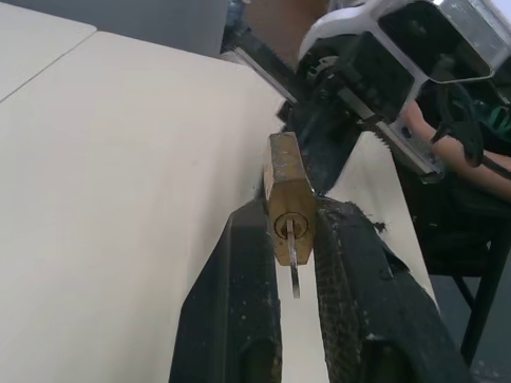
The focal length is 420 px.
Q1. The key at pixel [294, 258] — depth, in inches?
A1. Approx. 3.7 inches.

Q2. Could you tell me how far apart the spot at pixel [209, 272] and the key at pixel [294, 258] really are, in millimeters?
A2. Approx. 27 millimeters.

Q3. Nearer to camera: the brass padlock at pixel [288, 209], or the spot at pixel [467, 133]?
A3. The brass padlock at pixel [288, 209].

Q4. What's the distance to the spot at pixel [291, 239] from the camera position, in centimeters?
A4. Approx. 9.5 centimeters.

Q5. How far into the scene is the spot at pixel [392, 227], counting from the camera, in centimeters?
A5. Approx. 36.3 centimeters.

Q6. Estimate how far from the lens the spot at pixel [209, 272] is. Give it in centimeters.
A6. Approx. 7.4 centimeters.

